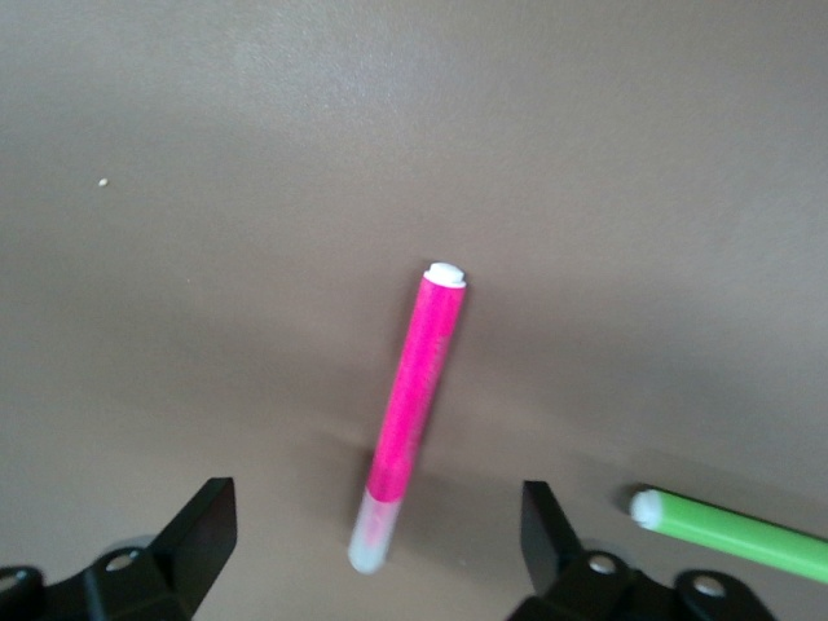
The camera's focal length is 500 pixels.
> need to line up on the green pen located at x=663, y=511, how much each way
Right: 10.6 cm, down: 2.0 cm
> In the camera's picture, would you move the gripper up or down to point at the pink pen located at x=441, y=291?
Up
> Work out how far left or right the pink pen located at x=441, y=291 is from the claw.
Right: 2.0 cm
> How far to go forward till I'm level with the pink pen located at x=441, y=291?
2.1 cm
